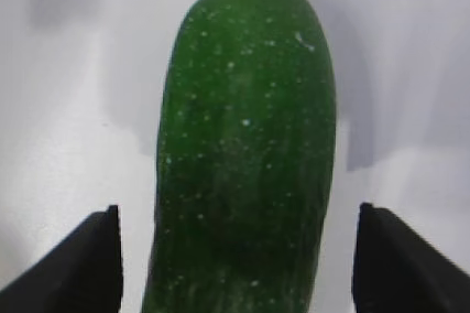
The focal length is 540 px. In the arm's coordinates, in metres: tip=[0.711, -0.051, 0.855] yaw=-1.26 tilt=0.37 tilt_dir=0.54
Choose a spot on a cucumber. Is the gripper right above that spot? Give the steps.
Cucumber: at (243, 208)
Where the gripper would land: (234, 246)
Gap right in the image ≈ 0.002 m
Gap up in the image ≈ 0.009 m
Image right, in the arm's axes = (cos(yaw), sin(yaw)) = (cos(-1.26), sin(-1.26)) = (0.306, -0.952)
Image up, in the arm's axes = (-sin(yaw), cos(yaw)) = (0.952, 0.306)
Move = gap right · image right + gap up · image up = 0.002 · (0.306, -0.952) + 0.009 · (0.952, 0.306) = (0.009, 0.001) m
Target = tip + move = (0.711, -0.051) + (0.009, 0.001) = (0.720, -0.050) m
Length of the move = √(0.009² + 0.001²) = 0.009 m
Lined up (within 0.02 m)? 0.009 < 0.02, so yes
